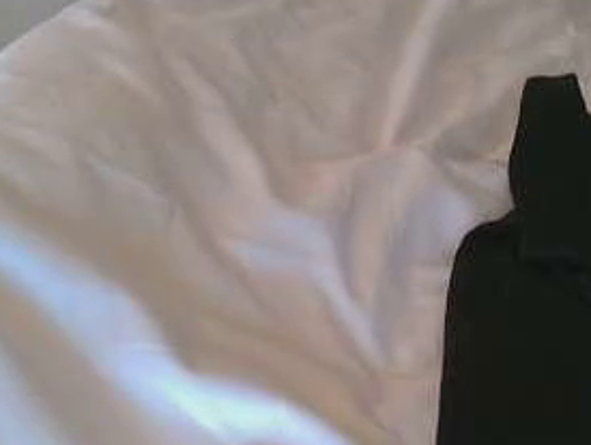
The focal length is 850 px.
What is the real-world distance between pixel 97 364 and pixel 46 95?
20.3 cm

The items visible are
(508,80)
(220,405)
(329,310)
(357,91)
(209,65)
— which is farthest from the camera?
(508,80)

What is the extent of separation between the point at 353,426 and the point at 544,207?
10.03 inches

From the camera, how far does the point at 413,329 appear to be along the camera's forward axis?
17.04 inches

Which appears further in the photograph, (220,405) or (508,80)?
(508,80)

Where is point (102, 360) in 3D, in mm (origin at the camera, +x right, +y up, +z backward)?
(-75, -54, -335)

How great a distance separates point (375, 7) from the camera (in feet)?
3.056

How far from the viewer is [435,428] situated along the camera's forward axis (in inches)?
14.24

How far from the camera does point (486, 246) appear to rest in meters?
0.498

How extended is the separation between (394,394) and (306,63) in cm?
39.8

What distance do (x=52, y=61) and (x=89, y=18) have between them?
0.105 meters

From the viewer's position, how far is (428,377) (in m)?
0.400

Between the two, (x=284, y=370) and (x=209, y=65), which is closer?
(x=284, y=370)

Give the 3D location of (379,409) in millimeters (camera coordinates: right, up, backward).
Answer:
(37, -83, -370)

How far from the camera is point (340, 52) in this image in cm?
77.1

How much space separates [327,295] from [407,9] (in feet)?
1.968

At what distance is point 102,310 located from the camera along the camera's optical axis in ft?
1.167

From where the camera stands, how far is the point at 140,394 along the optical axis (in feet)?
1.075

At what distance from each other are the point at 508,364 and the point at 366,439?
10.8cm

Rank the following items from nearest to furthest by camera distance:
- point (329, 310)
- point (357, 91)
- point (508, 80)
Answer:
point (329, 310) → point (357, 91) → point (508, 80)

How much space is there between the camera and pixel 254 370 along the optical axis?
35.7 cm

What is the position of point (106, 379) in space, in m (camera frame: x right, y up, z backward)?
(-0.072, -0.061, -0.328)
